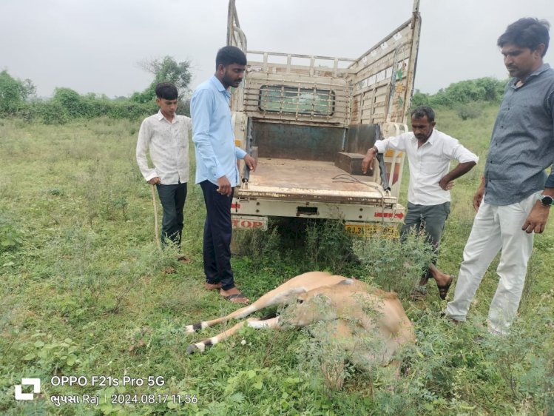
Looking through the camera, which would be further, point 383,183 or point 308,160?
point 308,160

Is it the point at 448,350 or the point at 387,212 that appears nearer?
the point at 448,350

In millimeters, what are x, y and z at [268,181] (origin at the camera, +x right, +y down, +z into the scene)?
(-89, -287, 4141)

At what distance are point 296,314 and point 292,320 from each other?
6 centimetres

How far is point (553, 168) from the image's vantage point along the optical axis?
234cm

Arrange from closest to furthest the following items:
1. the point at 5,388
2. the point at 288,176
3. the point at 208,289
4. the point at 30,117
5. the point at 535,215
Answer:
the point at 5,388 < the point at 535,215 < the point at 208,289 < the point at 288,176 < the point at 30,117

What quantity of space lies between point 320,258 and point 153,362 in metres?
2.28

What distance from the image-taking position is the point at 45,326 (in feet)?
8.91

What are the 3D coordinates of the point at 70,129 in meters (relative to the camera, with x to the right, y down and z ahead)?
(-9.41, -3.56, 17.32)

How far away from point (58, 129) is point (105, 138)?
416cm

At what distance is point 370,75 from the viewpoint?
5.51 m

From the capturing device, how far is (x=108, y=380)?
2216 millimetres

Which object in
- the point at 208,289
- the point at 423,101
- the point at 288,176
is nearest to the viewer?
the point at 208,289

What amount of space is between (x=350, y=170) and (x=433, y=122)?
1749 millimetres

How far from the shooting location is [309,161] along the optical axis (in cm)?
636

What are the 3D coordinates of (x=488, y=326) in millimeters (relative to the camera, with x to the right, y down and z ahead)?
(1266, 710, 2270)

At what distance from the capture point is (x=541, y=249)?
17.3ft

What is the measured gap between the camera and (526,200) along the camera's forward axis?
256 centimetres

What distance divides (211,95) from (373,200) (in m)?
1.73

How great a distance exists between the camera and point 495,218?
276 cm

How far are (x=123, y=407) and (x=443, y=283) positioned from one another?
8.80 feet

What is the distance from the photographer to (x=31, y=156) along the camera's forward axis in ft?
31.0

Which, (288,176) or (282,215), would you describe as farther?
(288,176)
